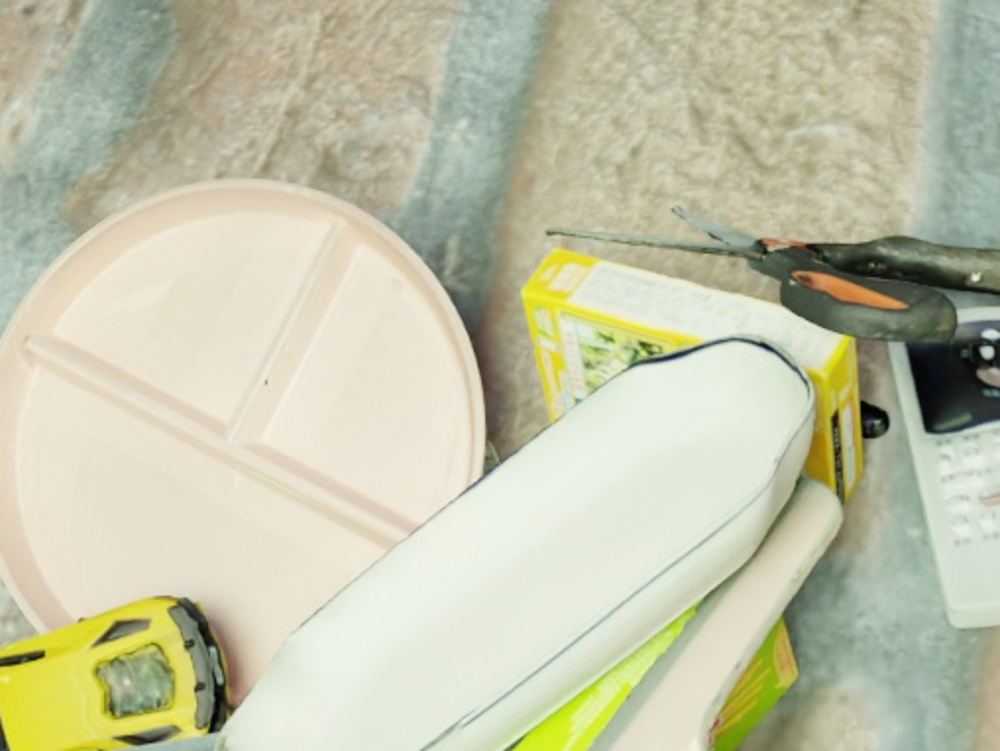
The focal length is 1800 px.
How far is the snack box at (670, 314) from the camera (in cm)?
74.8
